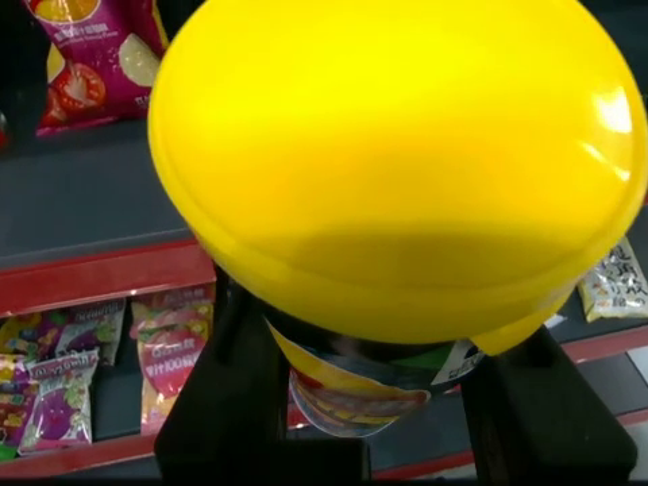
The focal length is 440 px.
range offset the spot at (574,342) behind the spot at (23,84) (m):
0.199
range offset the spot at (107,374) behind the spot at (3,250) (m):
0.351
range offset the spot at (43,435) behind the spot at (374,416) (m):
0.546
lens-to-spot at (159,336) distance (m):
0.705
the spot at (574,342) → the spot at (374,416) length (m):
0.756
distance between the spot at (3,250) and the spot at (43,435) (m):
0.421
